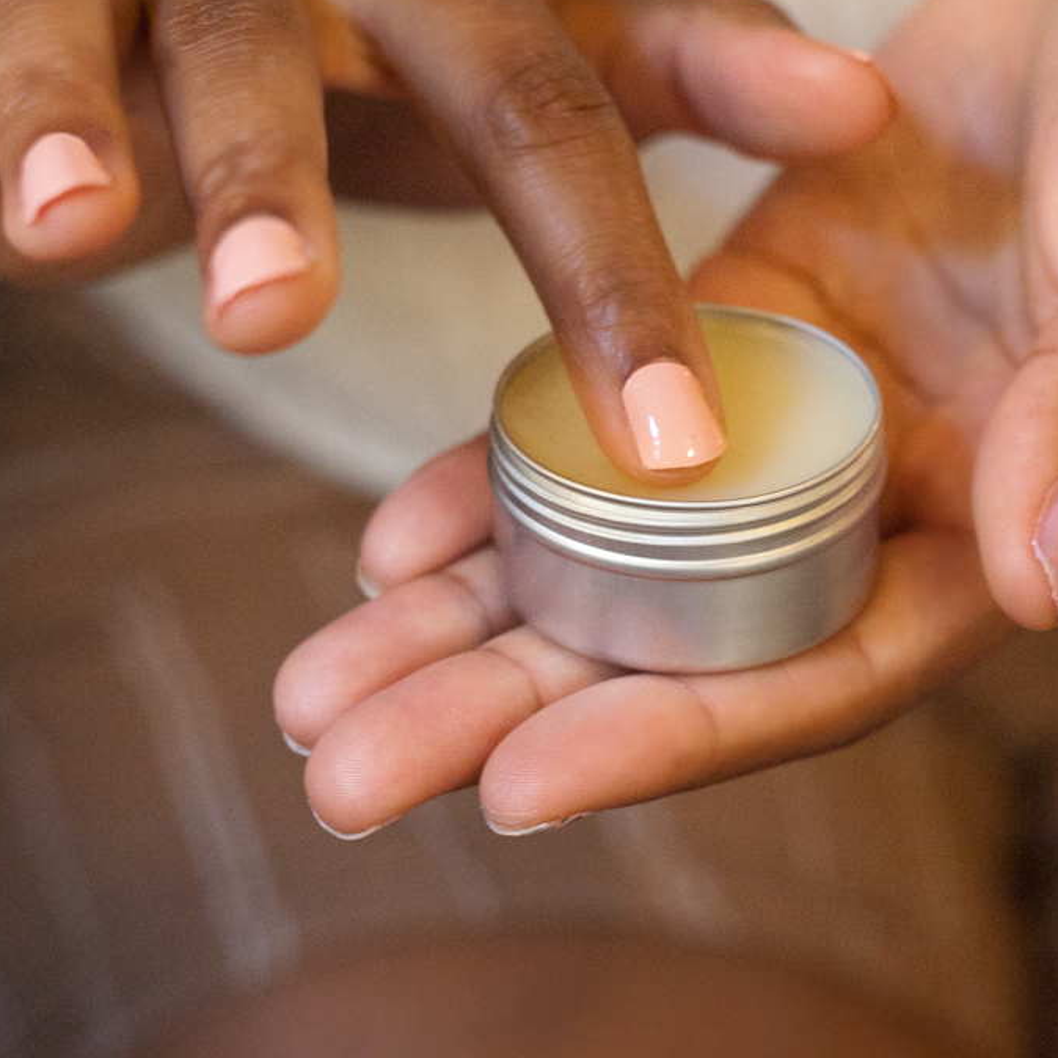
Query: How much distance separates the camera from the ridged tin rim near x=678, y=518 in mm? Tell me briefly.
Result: Roughly 325 millimeters.
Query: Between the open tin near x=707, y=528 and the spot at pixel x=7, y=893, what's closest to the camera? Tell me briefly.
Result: The open tin near x=707, y=528, it seems.
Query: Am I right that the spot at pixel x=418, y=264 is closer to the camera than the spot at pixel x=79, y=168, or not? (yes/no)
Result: No.
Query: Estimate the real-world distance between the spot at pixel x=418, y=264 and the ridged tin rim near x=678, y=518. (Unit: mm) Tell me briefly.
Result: Best guess: 153 millimeters.
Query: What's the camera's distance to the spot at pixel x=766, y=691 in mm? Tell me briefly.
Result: 325 millimeters, roughly.
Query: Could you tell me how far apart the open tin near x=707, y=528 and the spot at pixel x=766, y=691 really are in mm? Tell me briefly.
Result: About 22 millimeters apart.
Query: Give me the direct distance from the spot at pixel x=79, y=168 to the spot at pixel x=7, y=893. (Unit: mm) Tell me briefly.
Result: I'd say 191 millimeters.
